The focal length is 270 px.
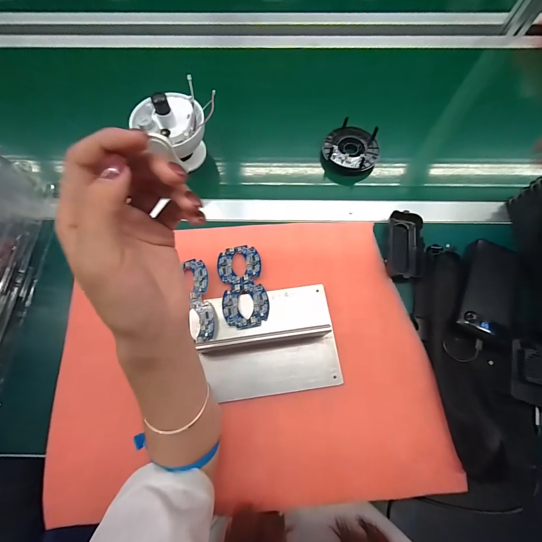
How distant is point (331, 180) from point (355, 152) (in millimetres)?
63

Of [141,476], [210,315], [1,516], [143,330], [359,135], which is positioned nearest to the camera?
[143,330]

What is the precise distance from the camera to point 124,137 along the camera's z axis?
0.132 m

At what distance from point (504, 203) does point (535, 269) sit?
12.9 centimetres

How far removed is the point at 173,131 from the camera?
0.439 meters

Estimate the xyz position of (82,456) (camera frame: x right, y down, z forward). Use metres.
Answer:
(-0.269, 0.265, 0.380)

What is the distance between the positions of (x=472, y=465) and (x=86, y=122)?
5.331ft

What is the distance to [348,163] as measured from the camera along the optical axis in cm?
46.8

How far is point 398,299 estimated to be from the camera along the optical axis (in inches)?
15.66

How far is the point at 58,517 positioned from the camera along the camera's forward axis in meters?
0.344

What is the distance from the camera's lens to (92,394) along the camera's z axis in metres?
0.400

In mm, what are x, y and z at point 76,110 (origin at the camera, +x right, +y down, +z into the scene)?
(-823, -682, 1128)

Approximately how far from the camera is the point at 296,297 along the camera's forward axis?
39.2 cm

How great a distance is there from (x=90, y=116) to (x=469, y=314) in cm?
153.0

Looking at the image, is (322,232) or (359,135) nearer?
(322,232)

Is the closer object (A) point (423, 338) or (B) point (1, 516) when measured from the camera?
(A) point (423, 338)

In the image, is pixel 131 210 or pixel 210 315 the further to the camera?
pixel 210 315

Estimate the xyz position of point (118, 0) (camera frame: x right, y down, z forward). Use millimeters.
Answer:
(-488, -862, 848)

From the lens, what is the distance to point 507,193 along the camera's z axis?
0.459 m

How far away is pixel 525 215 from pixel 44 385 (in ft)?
2.694

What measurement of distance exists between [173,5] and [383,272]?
1137mm

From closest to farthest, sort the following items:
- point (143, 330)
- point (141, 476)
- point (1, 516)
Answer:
point (143, 330) < point (141, 476) < point (1, 516)

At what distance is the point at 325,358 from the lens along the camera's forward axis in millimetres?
364
